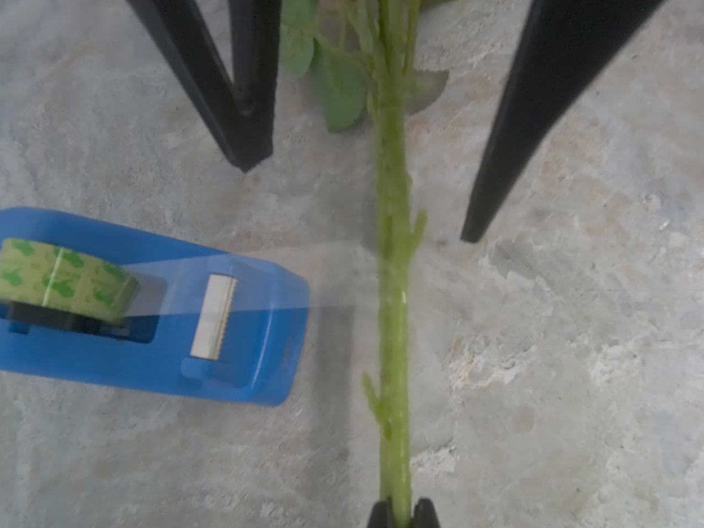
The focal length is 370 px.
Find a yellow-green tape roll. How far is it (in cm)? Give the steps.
Pixel: (41, 275)
Endpoints: (56, 309), (67, 249)
Size in the image = sqrt((67 - 56)**2 + (309 - 249)**2) = 61 px
Real size ~ 1.8 cm
Distance = focal length * real size / size in the image = 370 * 1.8 / 61 = 10.9 cm
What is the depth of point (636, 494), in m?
0.125
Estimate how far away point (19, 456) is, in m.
0.164
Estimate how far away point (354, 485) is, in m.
0.139
